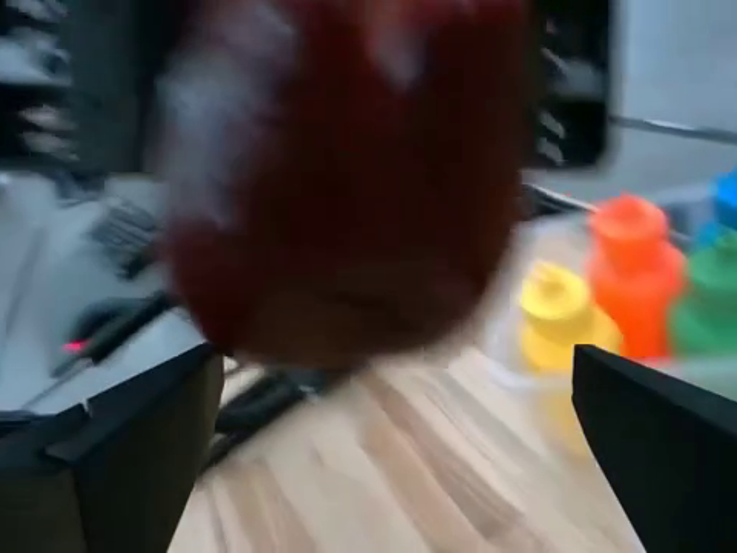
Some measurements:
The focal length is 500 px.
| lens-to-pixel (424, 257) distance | 88mm |
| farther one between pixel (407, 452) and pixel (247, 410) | pixel (247, 410) |
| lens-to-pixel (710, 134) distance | 2008mm |
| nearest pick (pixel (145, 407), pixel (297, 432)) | pixel (145, 407) |
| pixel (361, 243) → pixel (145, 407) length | 43mm |
